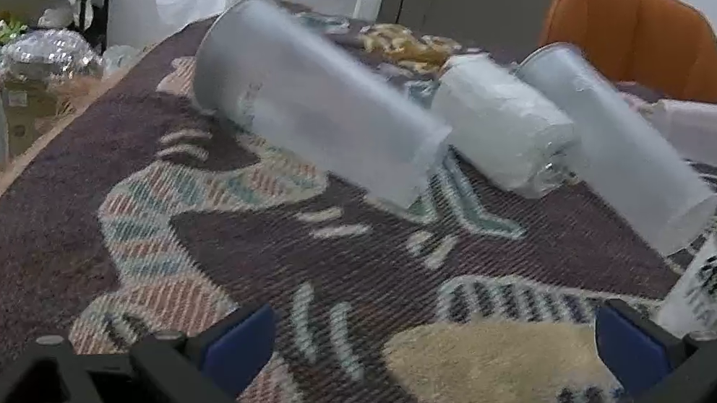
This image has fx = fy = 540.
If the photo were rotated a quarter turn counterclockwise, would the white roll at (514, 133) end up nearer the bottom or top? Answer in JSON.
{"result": "top"}

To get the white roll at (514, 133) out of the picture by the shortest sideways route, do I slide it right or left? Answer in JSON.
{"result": "right"}

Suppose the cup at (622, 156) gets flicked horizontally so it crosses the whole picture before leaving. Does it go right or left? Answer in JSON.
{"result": "left"}

